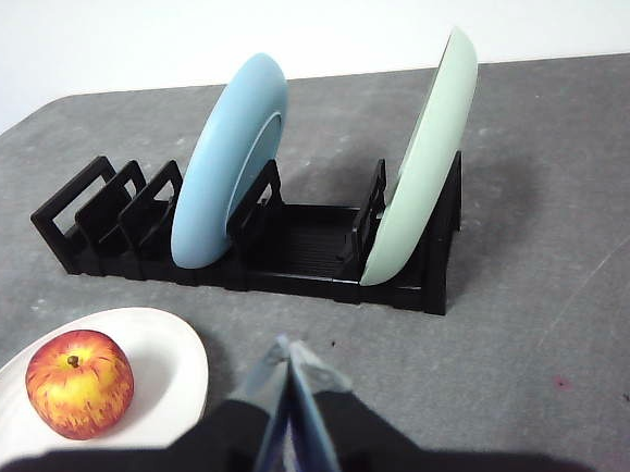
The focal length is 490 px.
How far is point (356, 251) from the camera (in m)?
0.392
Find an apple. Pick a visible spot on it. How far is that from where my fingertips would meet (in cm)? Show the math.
Where the fingertips would meet: at (290, 354), depth: about 13.4 cm
Apple: at (79, 381), depth: about 33.0 cm
Forward = object depth - fingertip depth = 33.0 - 13.4 = 19.6 cm
Right of the fingertips: about -14.1 cm
Down from the fingertips: about 5.6 cm
Total distance = sqrt(forward^2 + right^2 + down^2) = sqrt(19.6^2 + (-14.1)^2 + 5.6^2) = 24.8 cm
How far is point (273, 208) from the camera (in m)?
0.507
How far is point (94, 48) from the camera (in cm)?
90.4
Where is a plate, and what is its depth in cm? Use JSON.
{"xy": [0, 430], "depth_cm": 38.2}
